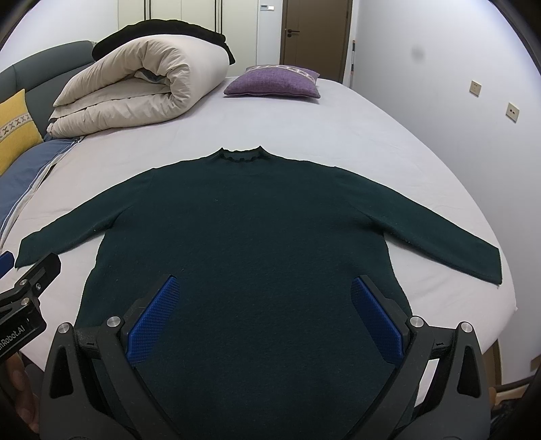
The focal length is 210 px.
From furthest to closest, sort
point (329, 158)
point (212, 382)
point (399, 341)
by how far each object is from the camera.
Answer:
point (329, 158), point (212, 382), point (399, 341)

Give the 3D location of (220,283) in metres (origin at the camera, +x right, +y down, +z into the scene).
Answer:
(-0.058, 0.076, 0.259)

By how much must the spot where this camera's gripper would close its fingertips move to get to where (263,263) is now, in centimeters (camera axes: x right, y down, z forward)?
(-0.4, 1.7, 15.5)

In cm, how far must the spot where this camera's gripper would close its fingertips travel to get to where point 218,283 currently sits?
14.8

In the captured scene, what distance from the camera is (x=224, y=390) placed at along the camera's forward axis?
6.87 inches

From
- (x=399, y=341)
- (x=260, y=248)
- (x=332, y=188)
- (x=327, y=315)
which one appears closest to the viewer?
(x=399, y=341)

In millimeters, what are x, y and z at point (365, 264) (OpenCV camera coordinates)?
(155, 62, 294)

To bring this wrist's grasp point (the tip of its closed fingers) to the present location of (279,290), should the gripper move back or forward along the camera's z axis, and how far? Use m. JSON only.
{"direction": "forward", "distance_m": 0.131}

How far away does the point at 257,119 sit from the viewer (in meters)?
0.68

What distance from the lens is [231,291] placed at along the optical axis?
253 millimetres

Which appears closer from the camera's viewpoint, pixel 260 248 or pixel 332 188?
pixel 260 248

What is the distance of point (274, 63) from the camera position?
7.574 ft

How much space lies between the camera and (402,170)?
51.4 cm

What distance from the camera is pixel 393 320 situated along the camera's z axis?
2.82 inches

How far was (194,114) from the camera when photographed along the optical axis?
710 millimetres

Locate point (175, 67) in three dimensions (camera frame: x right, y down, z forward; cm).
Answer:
(-30.6, -53.7, 52.2)

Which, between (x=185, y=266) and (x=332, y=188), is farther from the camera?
(x=332, y=188)

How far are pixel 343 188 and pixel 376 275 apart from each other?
0.648 ft

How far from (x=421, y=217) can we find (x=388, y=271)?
19.1 centimetres

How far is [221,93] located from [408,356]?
45.54 inches

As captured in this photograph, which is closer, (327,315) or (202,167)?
(327,315)

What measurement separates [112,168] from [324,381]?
0.67m

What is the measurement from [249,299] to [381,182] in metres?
0.43

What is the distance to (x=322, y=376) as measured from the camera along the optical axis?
189mm

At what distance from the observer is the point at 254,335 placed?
21.8 centimetres

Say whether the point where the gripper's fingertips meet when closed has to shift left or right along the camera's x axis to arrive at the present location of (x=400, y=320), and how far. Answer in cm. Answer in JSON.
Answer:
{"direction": "right", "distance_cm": 5.8}

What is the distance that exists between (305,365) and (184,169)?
435 mm
